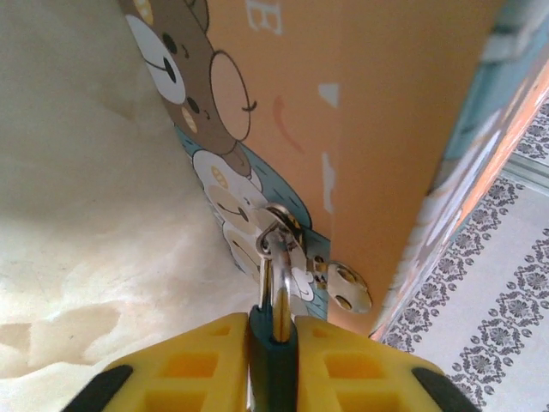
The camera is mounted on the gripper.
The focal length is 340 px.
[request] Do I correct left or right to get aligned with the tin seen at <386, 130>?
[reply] Right
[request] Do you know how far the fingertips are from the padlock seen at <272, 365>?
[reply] Roughly 2.1 centimeters
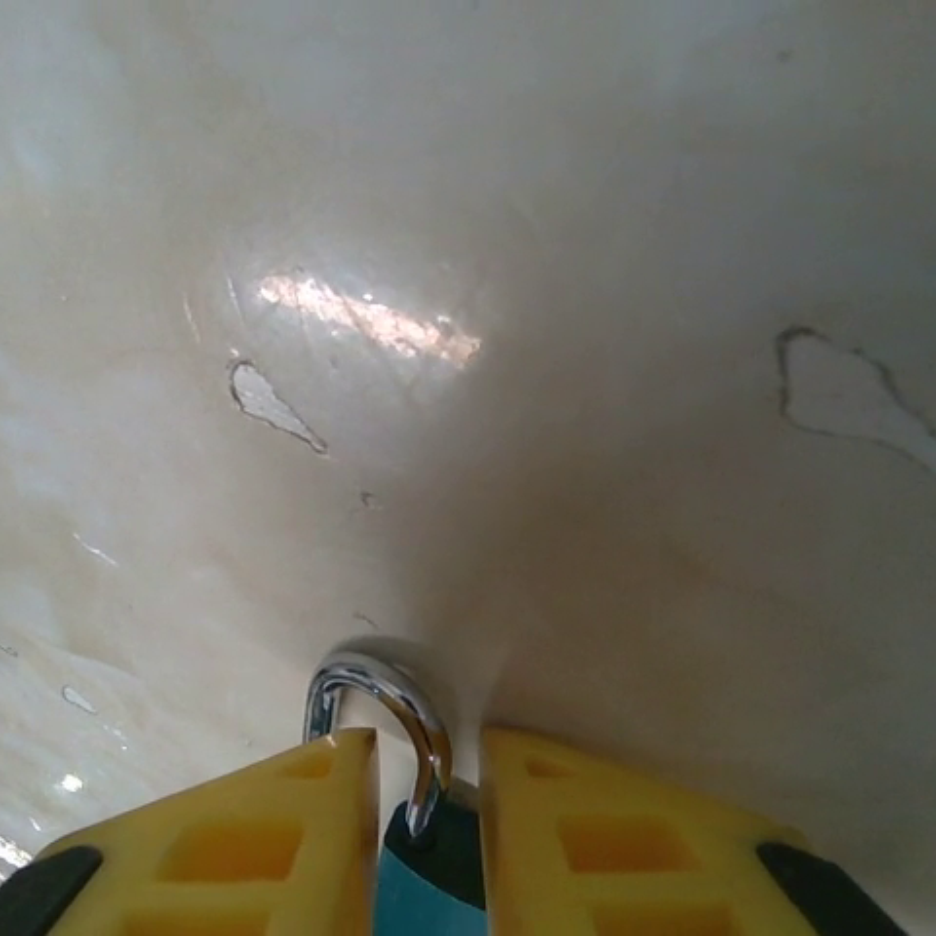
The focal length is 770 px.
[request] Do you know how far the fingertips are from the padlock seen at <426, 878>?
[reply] Roughly 1.3 centimeters
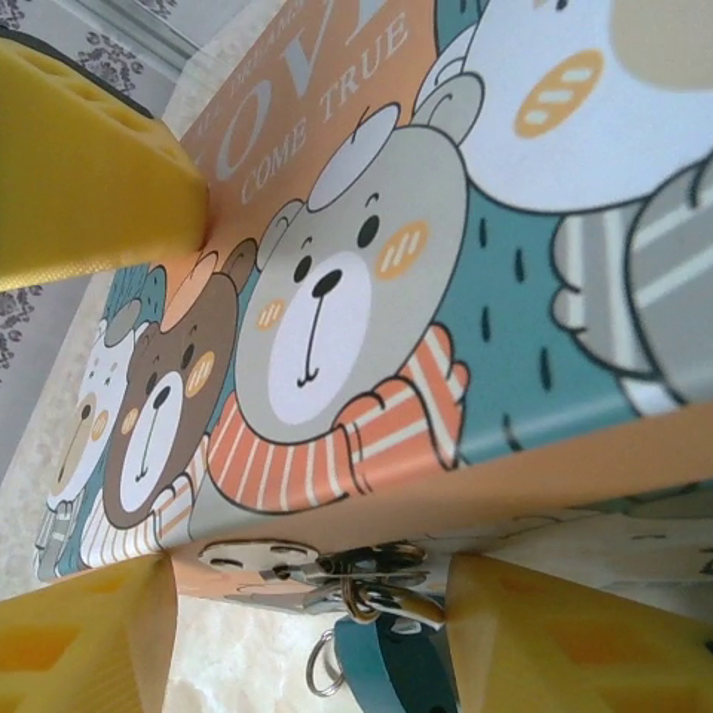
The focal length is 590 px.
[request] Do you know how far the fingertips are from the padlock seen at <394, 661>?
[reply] Roughly 3.3 centimeters
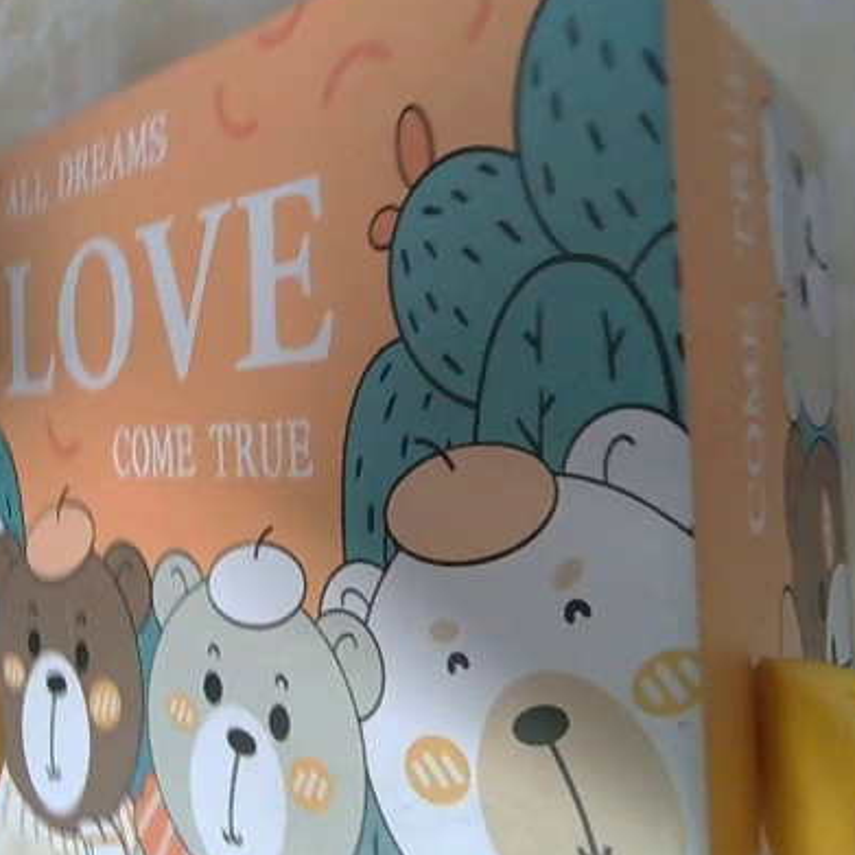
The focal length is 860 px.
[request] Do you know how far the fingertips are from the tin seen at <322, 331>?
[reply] Roughly 4.4 centimeters
